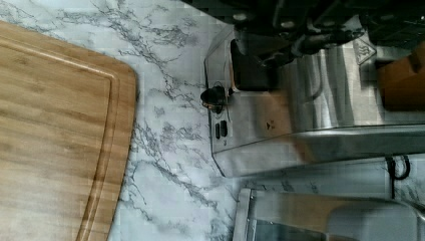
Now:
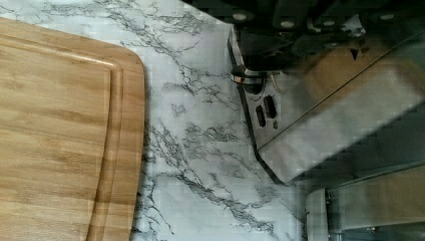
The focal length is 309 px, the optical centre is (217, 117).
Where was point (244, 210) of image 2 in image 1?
[198, 191]
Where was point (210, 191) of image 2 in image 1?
[176, 176]
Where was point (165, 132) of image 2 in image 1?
[147, 129]
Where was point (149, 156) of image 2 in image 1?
[134, 146]
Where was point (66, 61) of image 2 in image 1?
[76, 71]
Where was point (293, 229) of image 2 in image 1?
[230, 207]
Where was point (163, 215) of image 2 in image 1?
[140, 190]
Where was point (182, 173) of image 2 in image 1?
[157, 161]
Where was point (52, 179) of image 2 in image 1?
[65, 162]
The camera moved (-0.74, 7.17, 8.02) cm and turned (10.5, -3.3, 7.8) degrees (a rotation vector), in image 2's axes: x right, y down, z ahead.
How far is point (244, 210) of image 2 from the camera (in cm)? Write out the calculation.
Match in image 1: (198, 191)
Lens distortion: small
Corrected for the turn = (198, 191) rotated by (-10.5, 3.3, -7.8) degrees = (230, 255)
Parallax in y = 255 − 210 = 45 px
Pixels from centre = 255 − 117 = 138 px
Depth = (focal length × move down − pixels from centre × move ahead) / parallax = (309 × 7.17 − 138 × 8.02) / 45 = (2215.53 − 1106.76) / 45 = 1108.77 / 45 = 24.6 cm
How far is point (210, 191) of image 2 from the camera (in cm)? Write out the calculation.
Match in image 1: (176, 176)
Lens distortion: small
Corrected for the turn = (176, 176) rotated by (-10.5, 3.3, -7.8) degrees = (205, 241)
Parallax in y = 241 − 191 = 50 px
Pixels from centre = 241 − 117 = 124 px
Depth = (focal length × move down − pixels from centre × move ahead) / parallax = (309 × 7.17 − 124 × 8.02) / 50 = (2215.53 − 994.48) / 50 = 1221.05 / 50 = 24.4 cm
